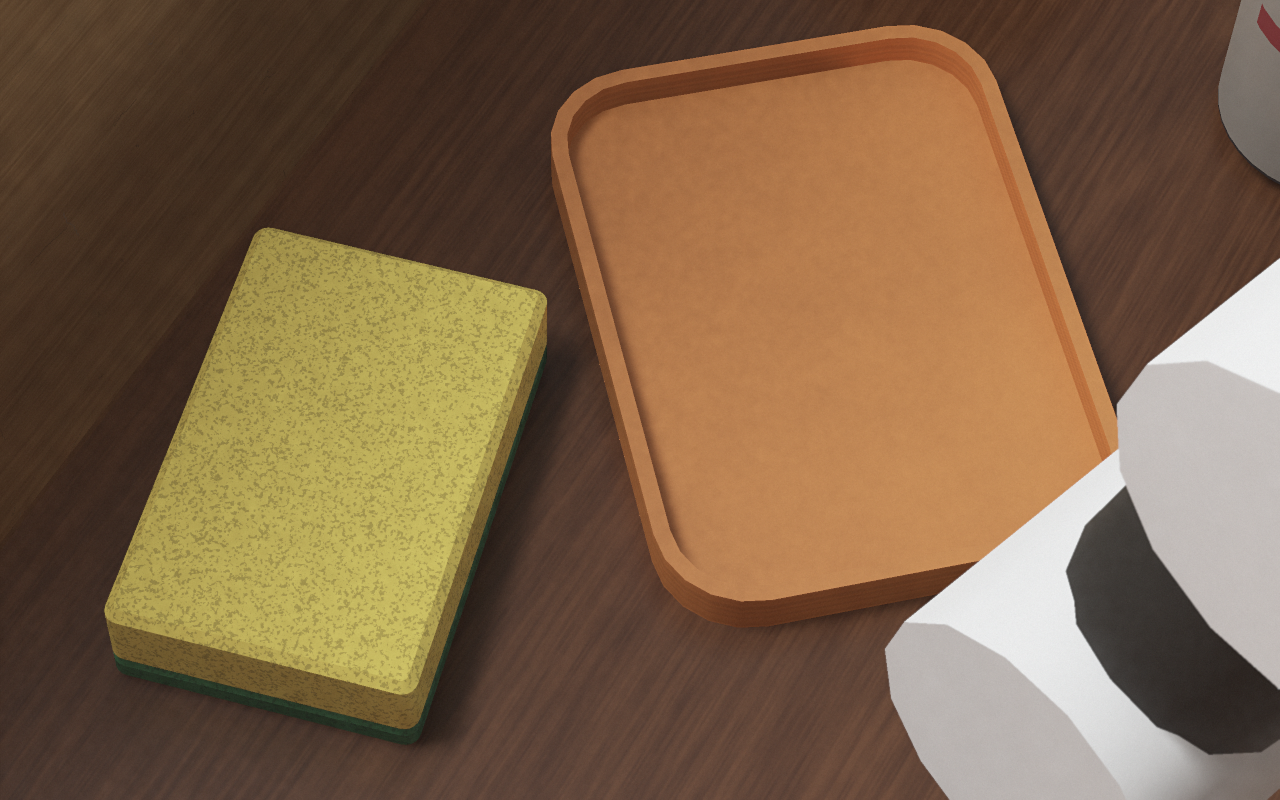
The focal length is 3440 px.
[request] How much jaw opening does the sponge require, in cm?
[reply] ~7cm
[request] what length is the sponge
Answer in cm.
[reply] ~10cm
[request] how wide is the tray, more than 19cm? (yes/no)
[reply] no
[request] Distance of the tray from the lens, in cm?
[reply] ~76cm
